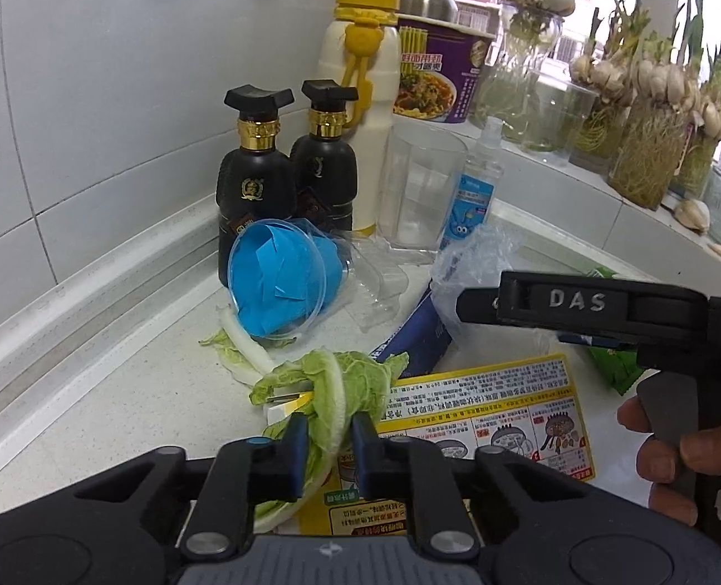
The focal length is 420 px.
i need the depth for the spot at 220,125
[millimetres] 274 millimetres
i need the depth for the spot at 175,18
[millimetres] 194 millimetres
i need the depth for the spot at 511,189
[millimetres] 363 millimetres
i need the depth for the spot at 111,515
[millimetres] 55 millimetres
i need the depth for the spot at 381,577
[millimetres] 49 millimetres
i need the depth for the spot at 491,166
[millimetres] 329 millimetres
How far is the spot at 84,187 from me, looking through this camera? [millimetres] 195 millimetres
